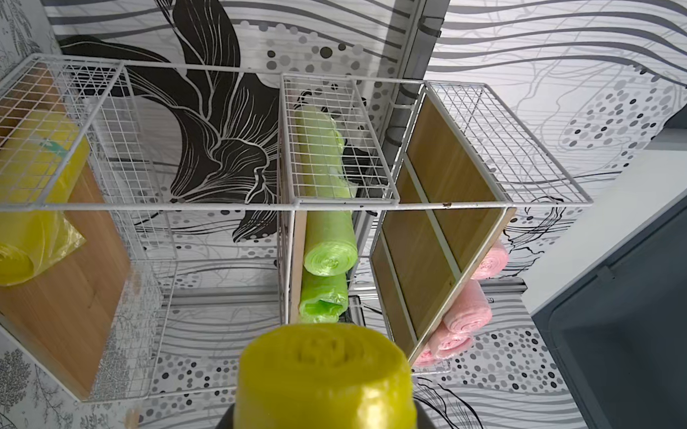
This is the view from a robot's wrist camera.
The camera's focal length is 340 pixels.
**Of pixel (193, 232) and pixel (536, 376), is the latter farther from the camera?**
Yes

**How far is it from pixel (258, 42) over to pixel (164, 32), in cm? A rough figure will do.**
Approximately 11 cm

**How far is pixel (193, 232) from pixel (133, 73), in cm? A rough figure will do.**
Approximately 30 cm

